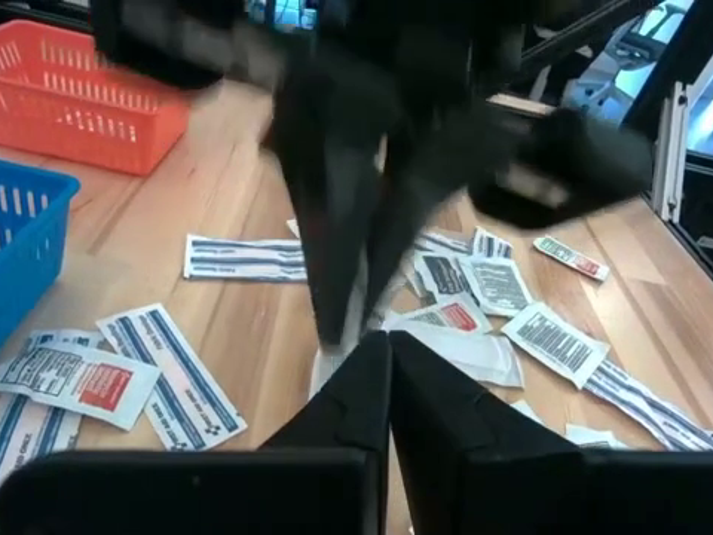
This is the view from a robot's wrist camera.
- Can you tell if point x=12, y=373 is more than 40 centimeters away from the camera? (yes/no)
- No.
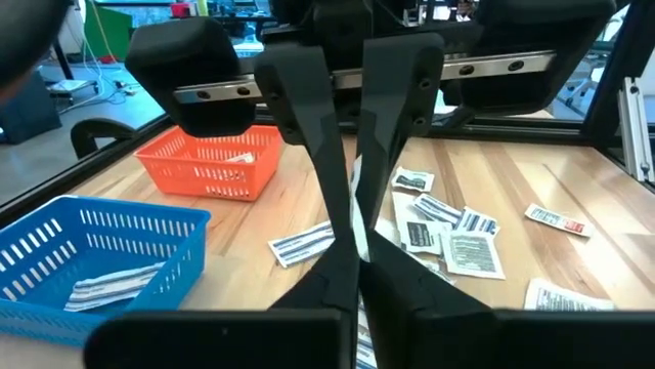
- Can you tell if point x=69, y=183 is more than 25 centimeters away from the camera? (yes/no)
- Yes.
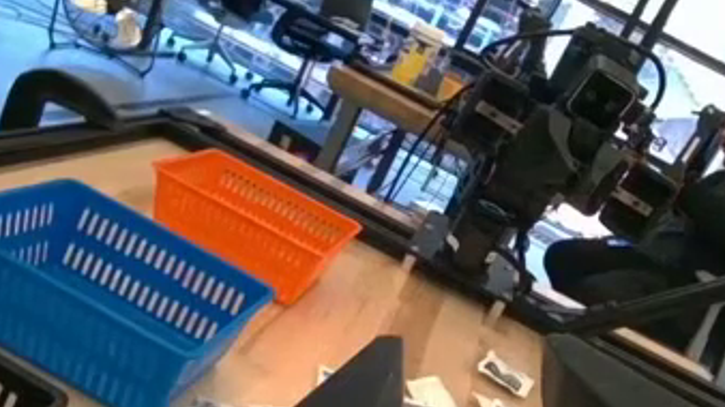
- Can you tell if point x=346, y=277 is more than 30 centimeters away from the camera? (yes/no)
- Yes.
